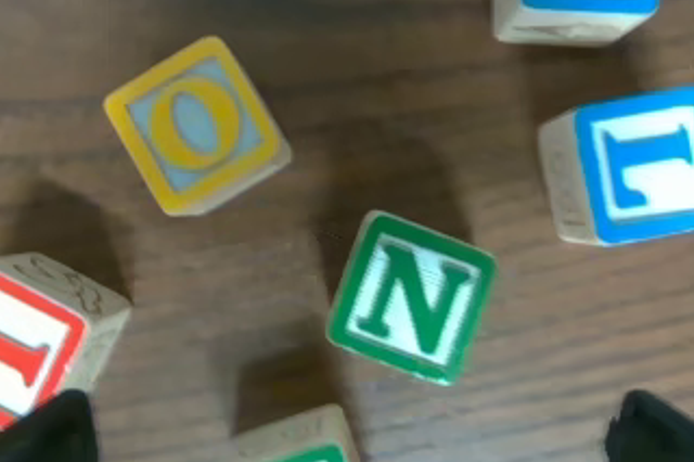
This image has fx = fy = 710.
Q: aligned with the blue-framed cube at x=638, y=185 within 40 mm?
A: Nope.
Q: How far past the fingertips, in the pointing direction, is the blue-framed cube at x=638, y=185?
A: 6.3 cm forward.
